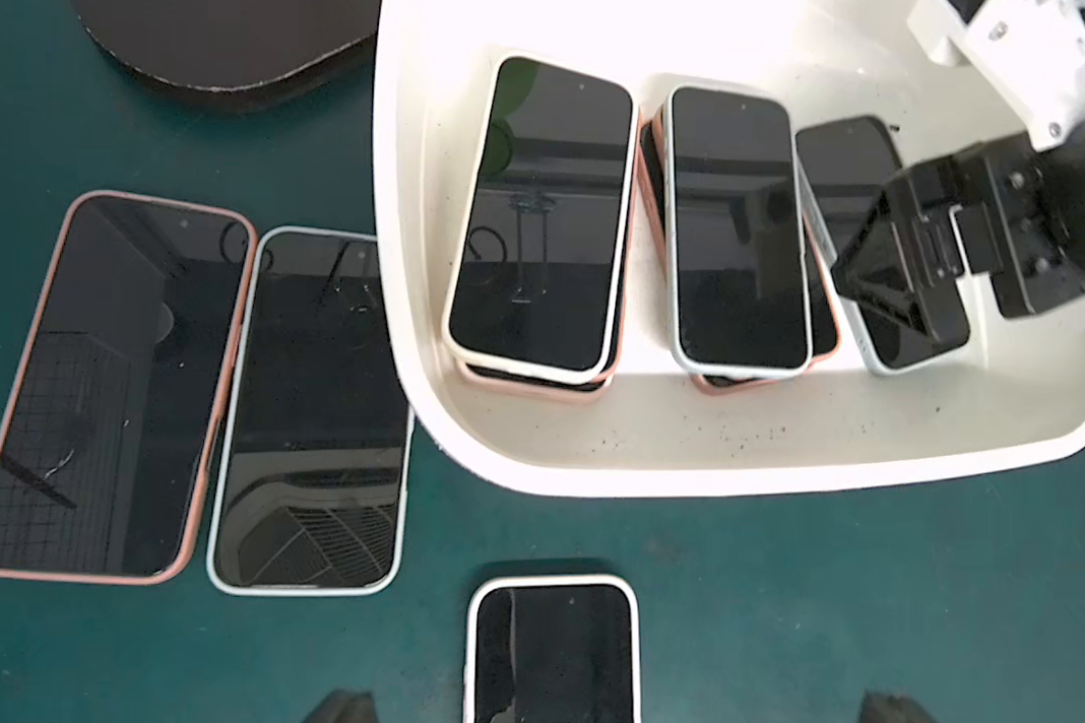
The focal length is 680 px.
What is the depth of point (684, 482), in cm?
25.8
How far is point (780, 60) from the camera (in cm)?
42.8
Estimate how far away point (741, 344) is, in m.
0.33
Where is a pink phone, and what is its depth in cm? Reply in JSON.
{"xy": [92, 484], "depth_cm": 27.2}
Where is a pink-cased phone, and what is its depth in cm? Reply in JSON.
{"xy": [194, 510], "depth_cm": 27.9}
